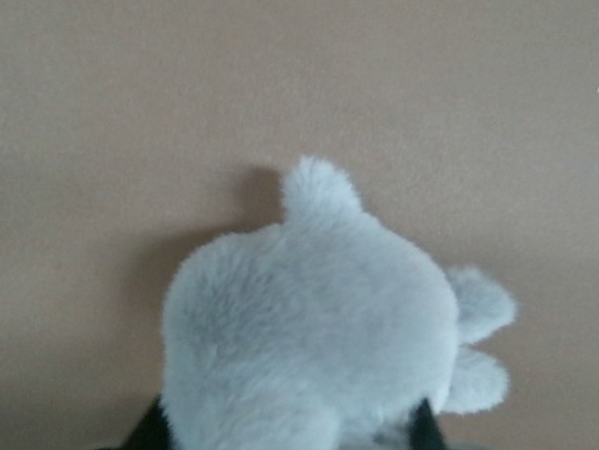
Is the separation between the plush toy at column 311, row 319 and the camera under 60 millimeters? No.
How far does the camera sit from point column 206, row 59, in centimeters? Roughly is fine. Looks like 17 centimeters.
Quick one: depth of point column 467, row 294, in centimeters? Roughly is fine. It's 20 centimeters away.
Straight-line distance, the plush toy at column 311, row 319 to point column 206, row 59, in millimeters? Looks like 90 millimeters.
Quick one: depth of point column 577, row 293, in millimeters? Roughly 221 millimeters from the viewpoint.
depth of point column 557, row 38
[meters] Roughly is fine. Estimated at 0.21 meters.
